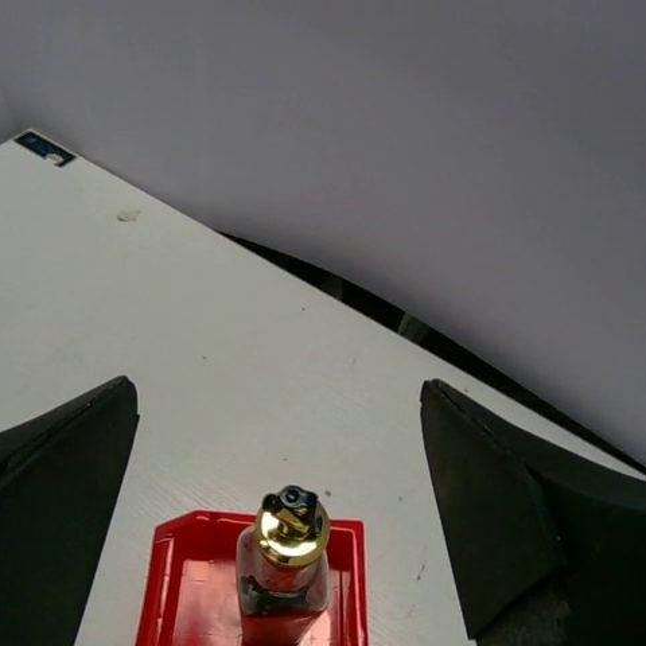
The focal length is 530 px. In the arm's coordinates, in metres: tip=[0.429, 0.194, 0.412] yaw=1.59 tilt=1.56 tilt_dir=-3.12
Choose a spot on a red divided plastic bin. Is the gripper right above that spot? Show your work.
Red divided plastic bin: pixel (190, 608)
Going straight down, the gripper lands at: (268, 512)
Error right in the picture ~ -0.060 m
Error up in the picture ~ 0.014 m (as if seen from straight overhead; perspective puts the point's pixel below the landing spot)
Picture right, in the arm's axes = (cos(yaw), sin(yaw)) = (cos(1.59), sin(1.59)) = (-0.019, 1.000)
Picture up, in the arm's axes = (-sin(yaw), cos(yaw)) = (-1.000, -0.019)
Move = error right * picture right + error up * picture up = -0.060 * (-0.019, 1.000) + 0.014 * (-1.000, -0.019) = (-0.013, -0.060) m
Goal = tip + move = (0.429, 0.194) + (-0.013, -0.060) = (0.416, 0.134) m
Length of the move = sqrt((-0.013)**2 + (-0.060)**2) = 0.061 m
Lined up (within 0.02 m)? 0.061 >= 0.02, so no
